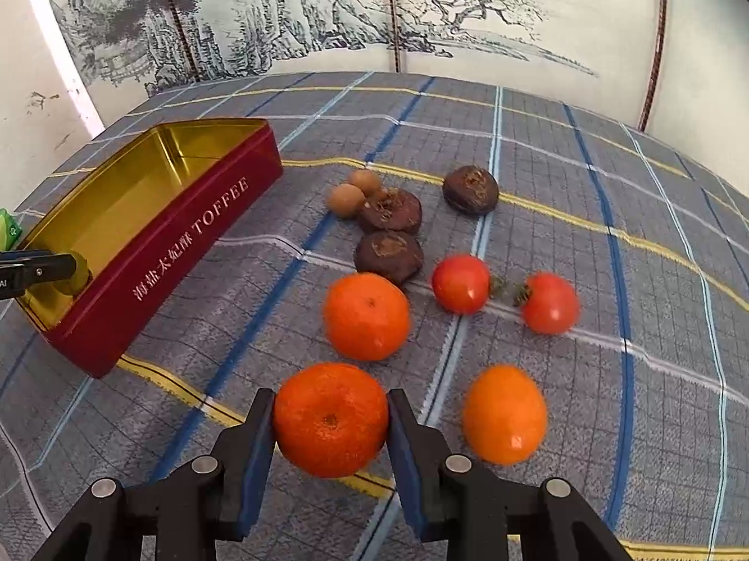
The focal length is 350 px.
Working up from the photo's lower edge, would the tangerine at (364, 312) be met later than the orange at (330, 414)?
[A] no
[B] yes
[B] yes
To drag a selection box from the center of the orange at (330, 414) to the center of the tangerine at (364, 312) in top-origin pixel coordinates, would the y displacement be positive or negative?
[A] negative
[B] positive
[A] negative
